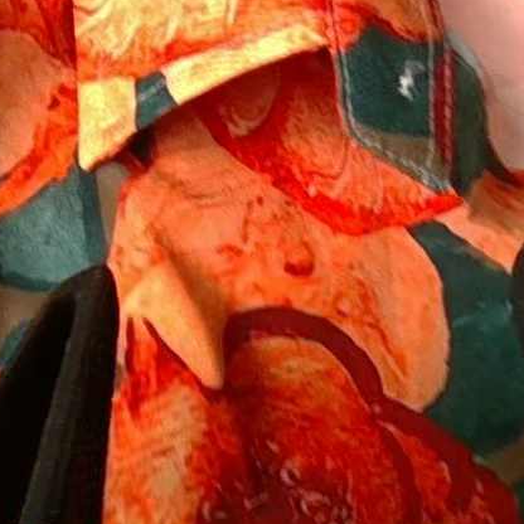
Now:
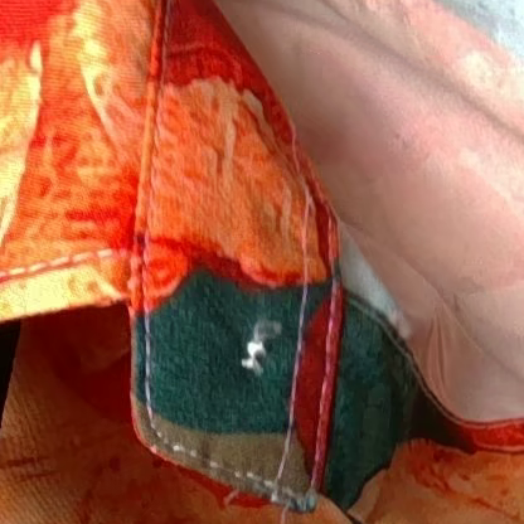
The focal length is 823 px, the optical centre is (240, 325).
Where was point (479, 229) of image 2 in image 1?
[511, 34]
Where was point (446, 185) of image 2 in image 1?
out of view
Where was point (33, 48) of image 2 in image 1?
out of view
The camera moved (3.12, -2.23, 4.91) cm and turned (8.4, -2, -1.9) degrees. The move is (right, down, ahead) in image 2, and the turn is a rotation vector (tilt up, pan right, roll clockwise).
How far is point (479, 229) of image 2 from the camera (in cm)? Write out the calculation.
Match in image 1: (511, 34)
Lens distortion: small
With the camera's turn undone = (511, 34) rotated by (-8.4, 2, 1.9) degrees = (539, 170)
Disparity in x = 539 − 479 = 60 px
Pixels from centre = 539 − 240 = 299 px
Depth = (focal length × move right − pixels from centre × move ahead) ÷ disparity = (823 × 3.12 − 299 × 4.91) ÷ 60 = (2567.76 − 1468.09) ÷ 60 = 1099.67 ÷ 60 = 18.3 cm
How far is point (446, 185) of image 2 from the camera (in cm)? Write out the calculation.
Match in image 1: out of view, so can't triangulate
Depth ≈ 17.6 cm
